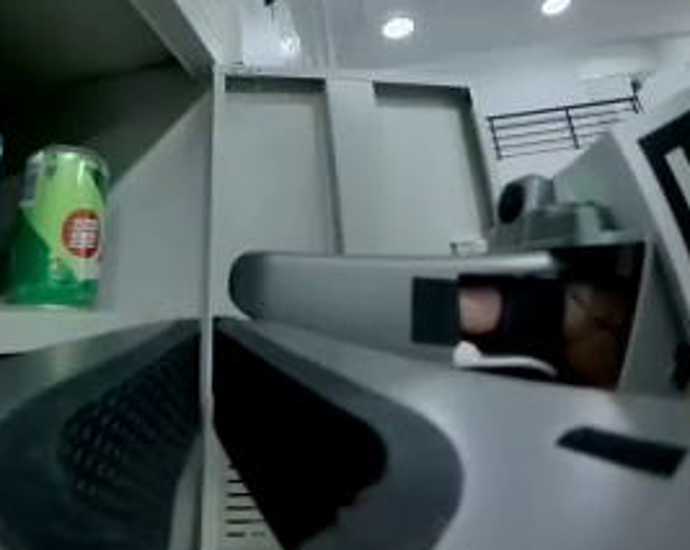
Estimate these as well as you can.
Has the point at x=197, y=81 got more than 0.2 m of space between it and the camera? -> Yes
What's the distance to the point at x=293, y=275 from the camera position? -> ~0.115 m
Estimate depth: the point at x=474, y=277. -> ~0.123 m
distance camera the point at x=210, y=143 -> ~0.290 m
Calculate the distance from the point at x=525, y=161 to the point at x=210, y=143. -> ~6.412 m
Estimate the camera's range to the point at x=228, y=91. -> ~0.294 m
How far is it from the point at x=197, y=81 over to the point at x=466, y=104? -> ~0.258 m
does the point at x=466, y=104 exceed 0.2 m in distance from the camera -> Yes
